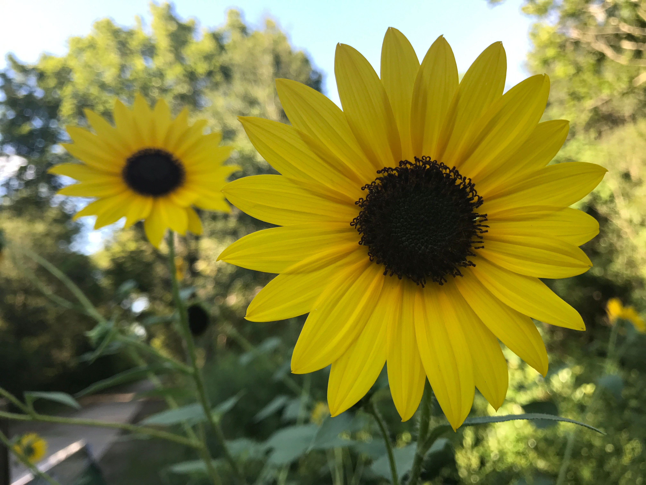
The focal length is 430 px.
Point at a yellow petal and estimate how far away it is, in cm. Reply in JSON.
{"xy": [444, 352], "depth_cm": 10.3}
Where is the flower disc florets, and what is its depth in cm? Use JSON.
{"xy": [420, 221], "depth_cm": 12.5}
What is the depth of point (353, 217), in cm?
12.2
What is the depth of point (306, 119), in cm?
11.0
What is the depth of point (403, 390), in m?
0.099
